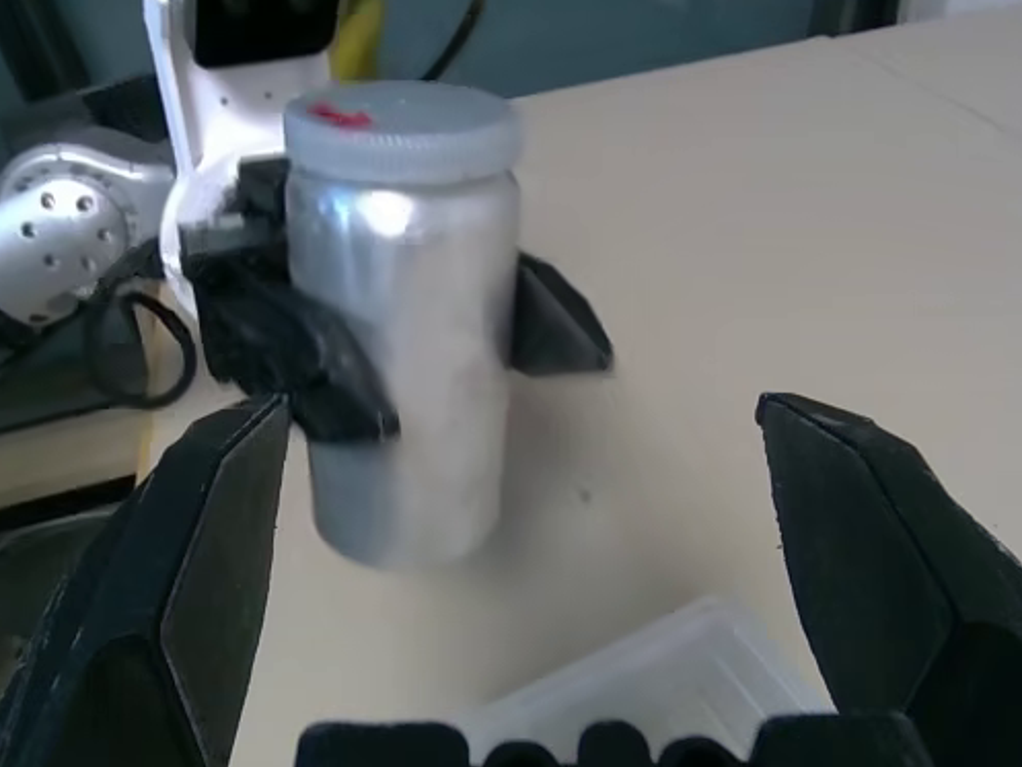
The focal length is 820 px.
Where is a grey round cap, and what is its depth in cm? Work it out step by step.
Pixel: (369, 130)
Endpoints: (286, 133), (521, 133)
Size in the image = 521 - 286 = 235 px
True size ≈ 5.1 cm
Distance from the camera = focal length * true size / size in the image = 820 * 5.1 / 235 = 17.8 cm
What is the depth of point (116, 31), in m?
0.867
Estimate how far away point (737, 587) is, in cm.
29.3
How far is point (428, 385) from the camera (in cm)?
19.5
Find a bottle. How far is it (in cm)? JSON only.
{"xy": [404, 200], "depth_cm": 17.3}
